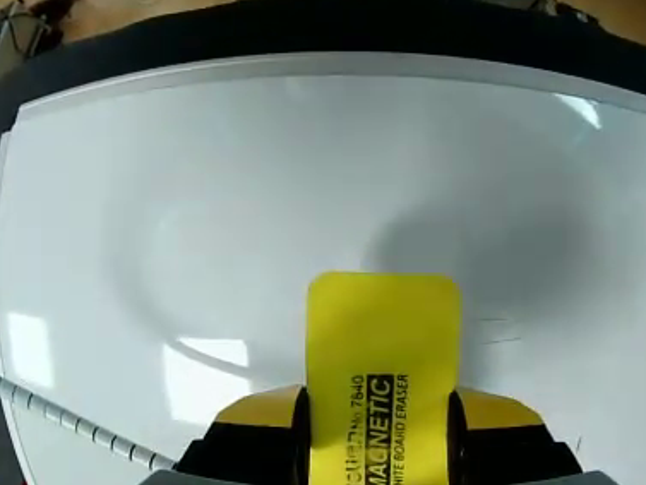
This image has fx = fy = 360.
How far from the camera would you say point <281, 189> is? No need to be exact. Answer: 7 inches
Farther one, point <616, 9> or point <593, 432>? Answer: Point <616, 9>
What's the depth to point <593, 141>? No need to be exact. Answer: 7 inches
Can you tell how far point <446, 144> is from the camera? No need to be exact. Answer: 7 inches
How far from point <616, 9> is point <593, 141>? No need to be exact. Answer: 61 inches
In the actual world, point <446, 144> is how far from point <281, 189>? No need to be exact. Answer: 4 inches
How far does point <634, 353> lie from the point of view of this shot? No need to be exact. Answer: 6 inches
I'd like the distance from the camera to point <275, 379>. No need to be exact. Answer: 7 inches
